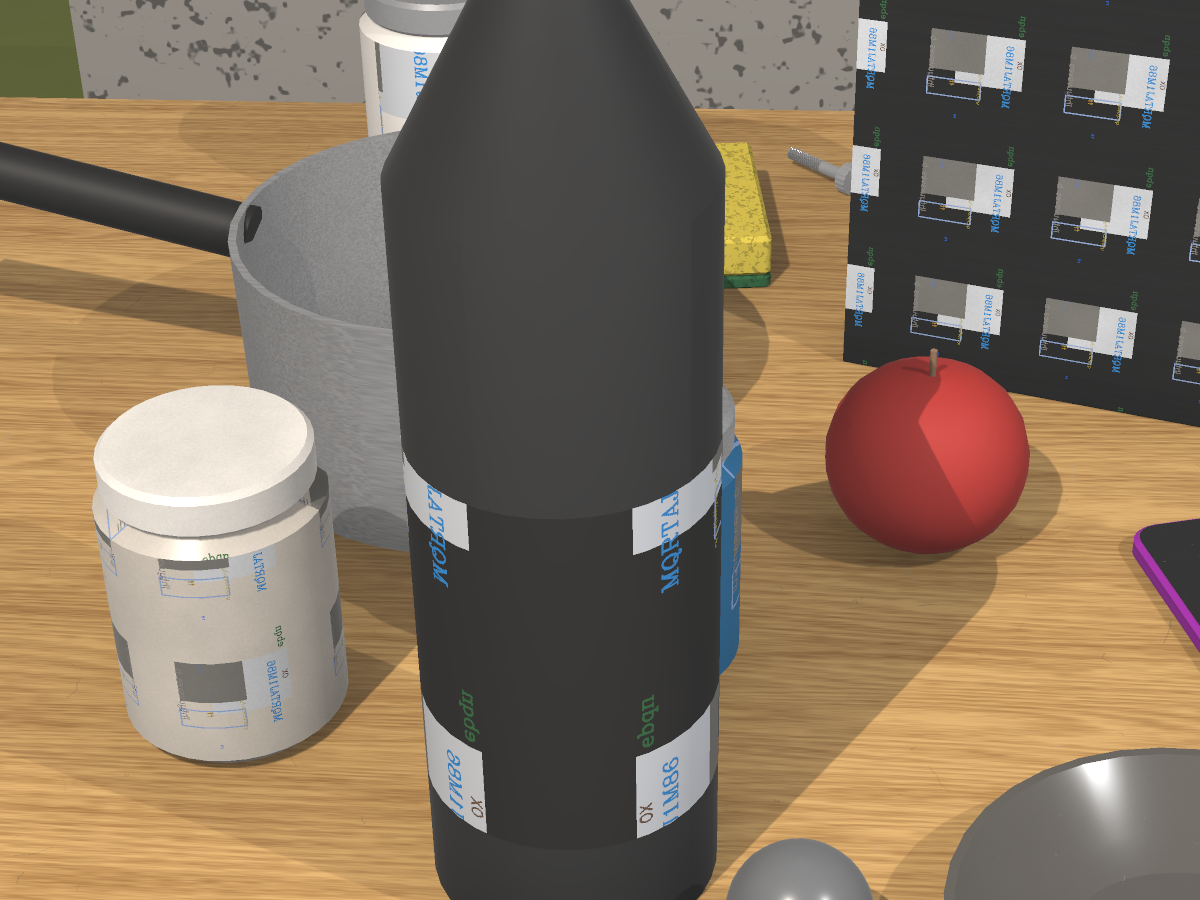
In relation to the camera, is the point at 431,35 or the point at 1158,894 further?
the point at 431,35

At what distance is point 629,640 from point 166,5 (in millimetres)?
865

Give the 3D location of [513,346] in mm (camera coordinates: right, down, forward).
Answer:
(-21, -25, 555)

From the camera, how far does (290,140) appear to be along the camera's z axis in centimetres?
113.5

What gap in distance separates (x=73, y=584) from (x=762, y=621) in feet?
0.823

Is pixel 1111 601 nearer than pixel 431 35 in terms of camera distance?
Yes

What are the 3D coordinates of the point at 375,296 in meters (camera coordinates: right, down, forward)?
(-0.094, -0.064, 0.948)

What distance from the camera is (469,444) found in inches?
22.72

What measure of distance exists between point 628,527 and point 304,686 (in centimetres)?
18.4

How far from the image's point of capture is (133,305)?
0.997 metres

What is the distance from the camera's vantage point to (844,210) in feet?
3.476

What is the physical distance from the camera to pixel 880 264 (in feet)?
2.996

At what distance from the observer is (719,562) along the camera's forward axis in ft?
2.080

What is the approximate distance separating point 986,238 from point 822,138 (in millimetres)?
250

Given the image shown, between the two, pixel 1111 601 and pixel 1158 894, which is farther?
pixel 1111 601

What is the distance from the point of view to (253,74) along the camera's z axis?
138.6 cm

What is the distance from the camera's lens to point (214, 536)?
69.0 centimetres
